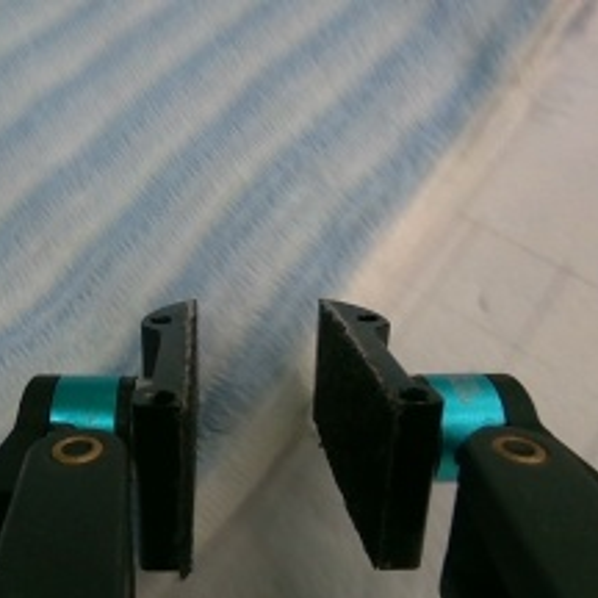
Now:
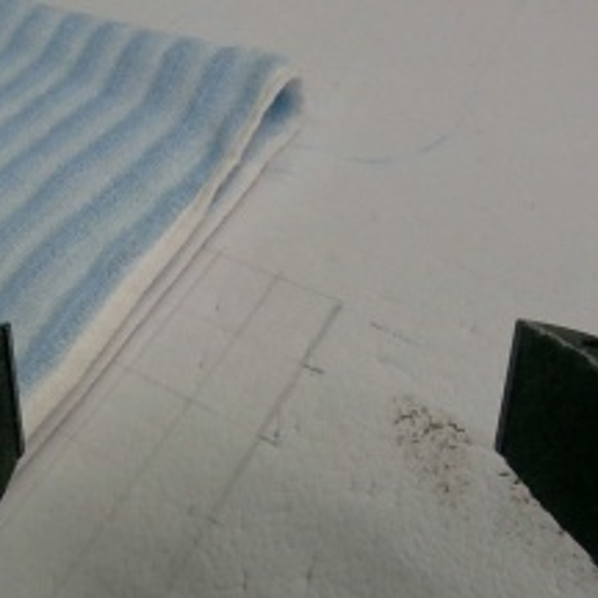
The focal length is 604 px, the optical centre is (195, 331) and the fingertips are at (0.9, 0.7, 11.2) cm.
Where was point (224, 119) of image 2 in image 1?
[490, 28]
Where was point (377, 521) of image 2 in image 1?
out of view
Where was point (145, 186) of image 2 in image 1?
[384, 114]
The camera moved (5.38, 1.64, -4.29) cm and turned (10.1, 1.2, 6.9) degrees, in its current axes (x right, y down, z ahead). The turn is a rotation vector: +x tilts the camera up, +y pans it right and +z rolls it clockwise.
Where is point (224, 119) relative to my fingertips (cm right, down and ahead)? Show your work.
Same point in image 1: (490, 28)
Lens distortion: small
Corrected for the turn = (490, 28) rotated by (-10.1, -1.2, -6.9) degrees = (425, 124)
Disparity in x = 425 - 224 = 201 px
Pixels from centre = 425 - 195 = 230 px
Depth = (focal length × move right - pixels from centre × move ahead) / disparity = (604 × 5.38 - 230 × (-4.29)) / 201 = (3249.52 - (-986.7)) / 201 = 4236.22 / 201 = 21.1 cm
Right of the camera = (x - centre x) × depth / focal length = (224 - 195) × 21.1 / 604 = 1.0 cm
Down from the camera = (y - centre y) × depth / focal length = (119 - 331) × 21.1 / 604 = -7.4 cm
Offset = (right, down, depth) - fingertips = (1.0, -7.4, 21.1) - (0.9, 0.7, 11.2) = (0.1, -8.1, 9.9) cm
Between the fingers? no
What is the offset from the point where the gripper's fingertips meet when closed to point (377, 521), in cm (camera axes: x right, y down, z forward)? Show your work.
Same point in image 1: out of view, so can't triangulate
Estimated depth ≈ 13.1 cm
Right of the camera = (x - centre x) × depth / focal length = (377 - 195) × 13.1 / 604 = 3.9 cm
Down from the camera = (y - centre y) × depth / focal length = (521 - 331) × 13.1 / 604 = 4.1 cm
Offset = (right, down, depth) - fingertips = (3.9, 4.1, 13.1) - (0.9, 0.7, 11.2) = (3.0, 3.4, 1.9) cm
Between the fingers? no
